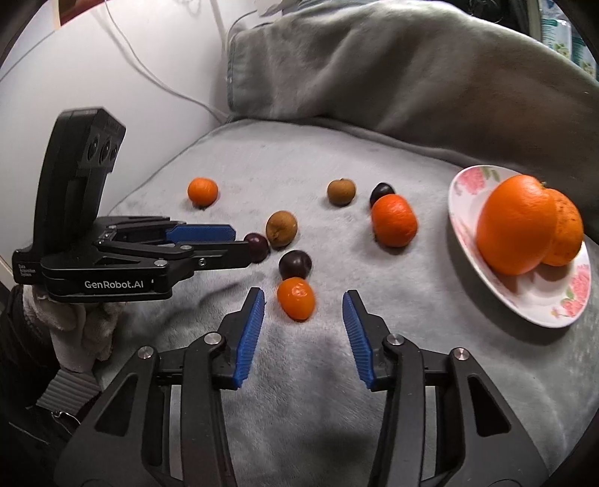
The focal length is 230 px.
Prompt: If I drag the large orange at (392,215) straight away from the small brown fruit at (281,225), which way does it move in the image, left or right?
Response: Right

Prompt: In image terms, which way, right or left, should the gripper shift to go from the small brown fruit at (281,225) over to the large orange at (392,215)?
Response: Right

